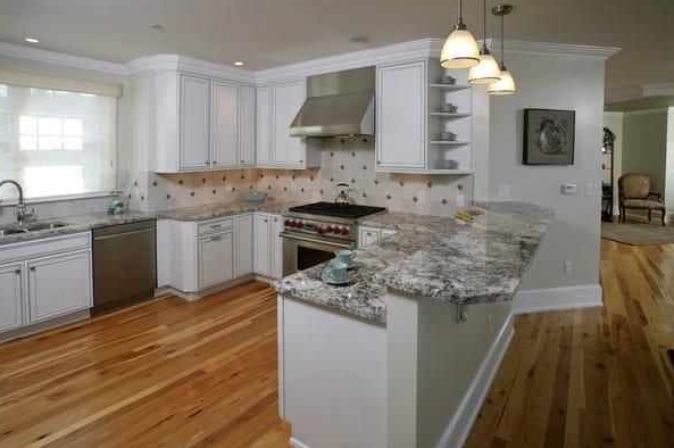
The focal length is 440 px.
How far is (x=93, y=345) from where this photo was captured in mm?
3455

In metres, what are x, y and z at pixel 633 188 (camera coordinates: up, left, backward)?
(0.76, -6.27, -9.30)

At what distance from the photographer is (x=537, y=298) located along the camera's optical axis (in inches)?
165

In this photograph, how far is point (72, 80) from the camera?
13.8 feet

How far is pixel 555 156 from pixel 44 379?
449 cm

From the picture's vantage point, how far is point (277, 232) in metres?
4.85

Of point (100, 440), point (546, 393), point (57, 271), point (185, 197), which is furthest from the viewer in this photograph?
point (185, 197)

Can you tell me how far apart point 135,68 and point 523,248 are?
428 centimetres

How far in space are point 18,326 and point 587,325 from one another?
15.7 feet

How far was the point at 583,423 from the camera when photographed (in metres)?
2.50

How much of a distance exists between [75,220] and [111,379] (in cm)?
192

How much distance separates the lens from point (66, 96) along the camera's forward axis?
167 inches

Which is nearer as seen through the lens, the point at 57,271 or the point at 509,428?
the point at 509,428

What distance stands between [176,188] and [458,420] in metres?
3.84

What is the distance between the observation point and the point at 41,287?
364cm

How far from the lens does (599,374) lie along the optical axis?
10.0ft

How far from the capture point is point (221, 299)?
456 centimetres

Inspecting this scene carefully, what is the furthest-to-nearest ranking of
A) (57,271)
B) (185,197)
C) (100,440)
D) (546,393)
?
(185,197) > (57,271) > (546,393) > (100,440)

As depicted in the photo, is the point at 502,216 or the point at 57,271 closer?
the point at 502,216

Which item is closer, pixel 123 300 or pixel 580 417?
pixel 580 417

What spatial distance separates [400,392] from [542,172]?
3.16 metres

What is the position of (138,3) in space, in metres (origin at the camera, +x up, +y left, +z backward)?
(1.45, 1.31, -2.88)

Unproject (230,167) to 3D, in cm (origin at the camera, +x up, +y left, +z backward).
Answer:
(64, 122, -501)
